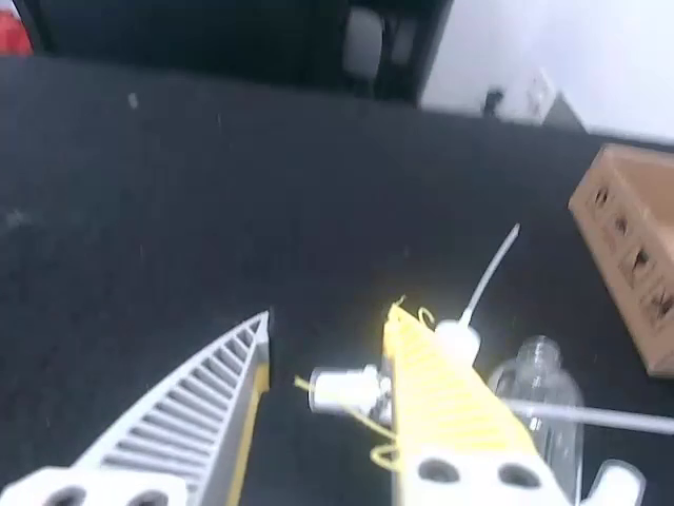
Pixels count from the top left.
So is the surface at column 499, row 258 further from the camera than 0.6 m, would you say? No.
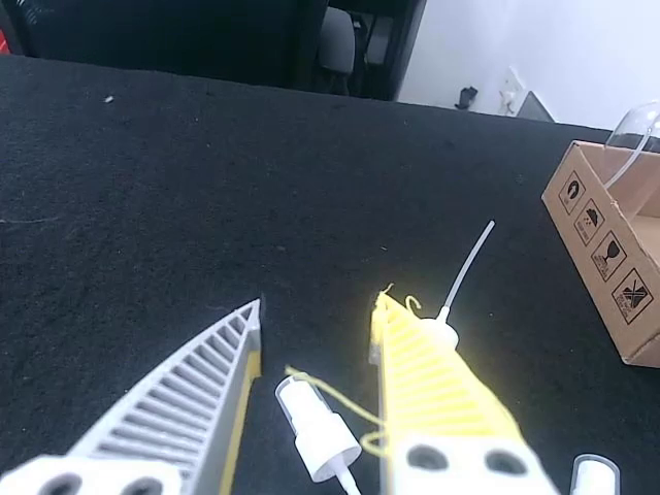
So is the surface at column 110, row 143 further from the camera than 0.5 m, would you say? No.
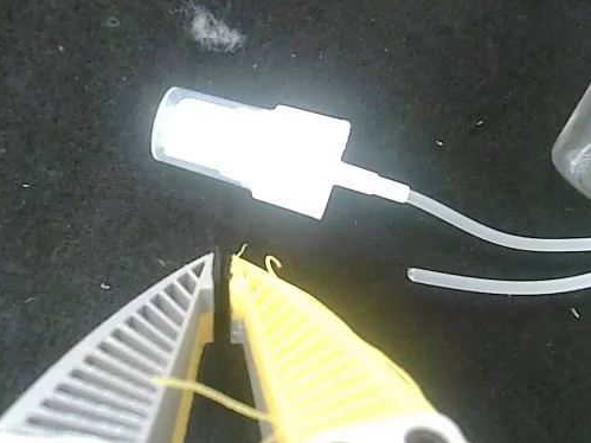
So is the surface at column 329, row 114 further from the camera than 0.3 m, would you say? No.
